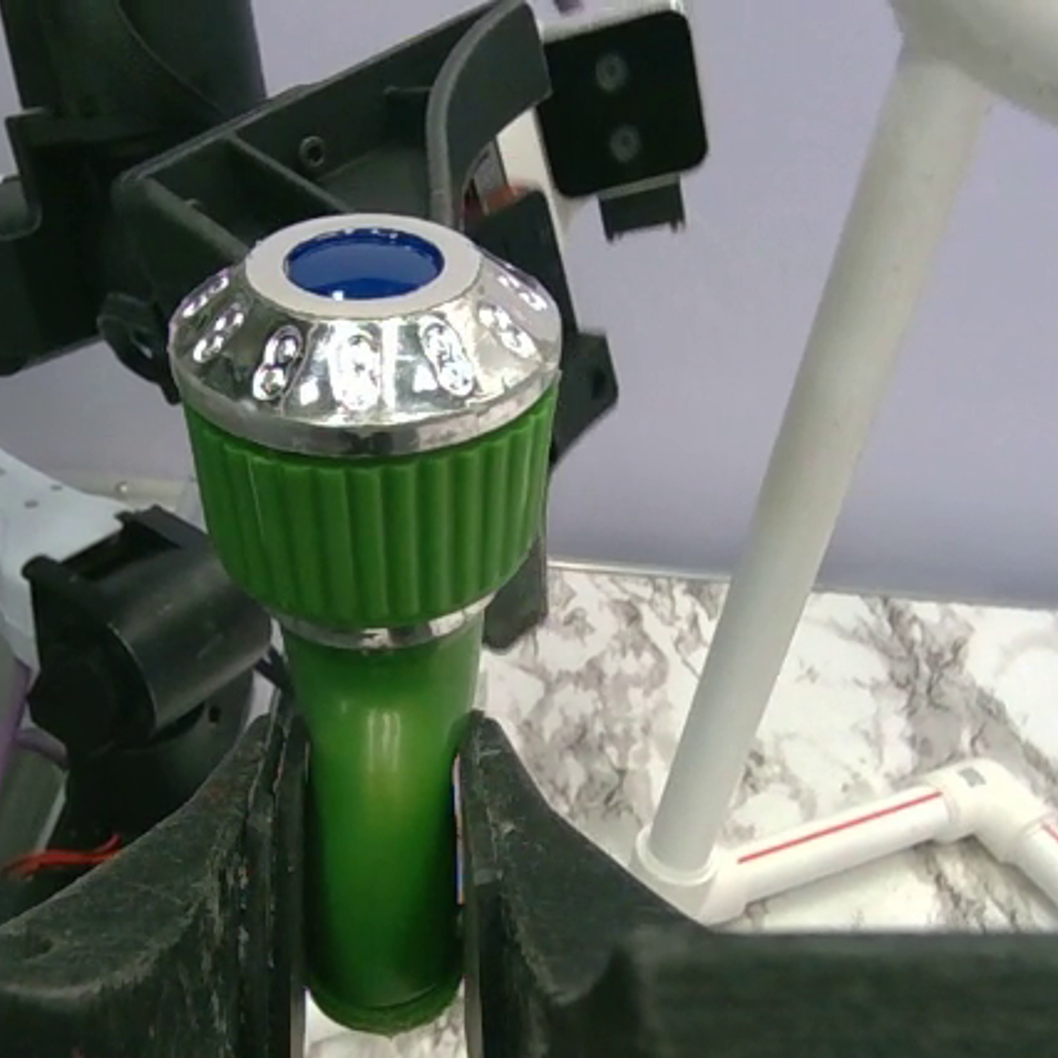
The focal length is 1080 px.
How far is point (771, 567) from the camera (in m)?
0.338
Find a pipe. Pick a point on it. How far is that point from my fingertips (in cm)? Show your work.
Where the fingertips would meet: at (388, 739), depth ≈ 14.9 cm
Pipe: at (935, 110), depth ≈ 26.0 cm
Ahead = object depth - fingertip depth = 26.0 - 14.9 = 11.1 cm
Right of the fingertips ≈ 12.9 cm
Down from the fingertips ≈ -13.9 cm
Total distance = √(ahead² + right² + down²) = √(11.1² + 12.9² + (-13.9)²) = 22.0 cm
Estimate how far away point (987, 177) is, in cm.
59.0
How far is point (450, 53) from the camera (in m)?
0.215
